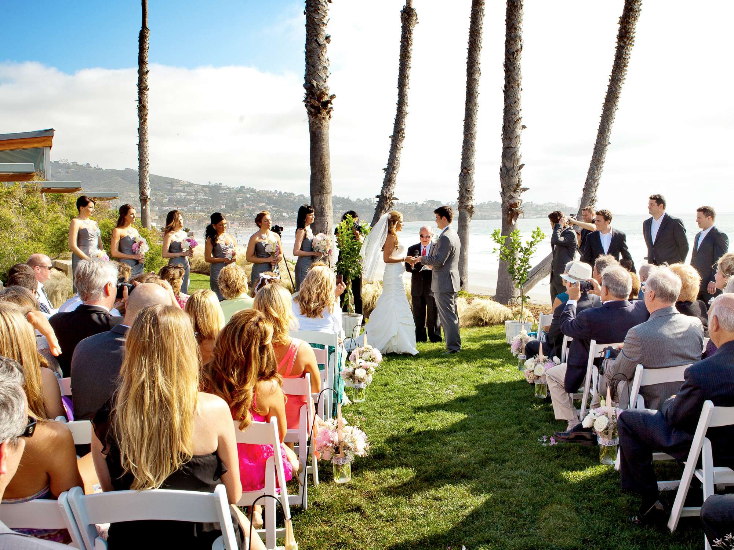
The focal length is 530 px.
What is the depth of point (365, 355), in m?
6.051
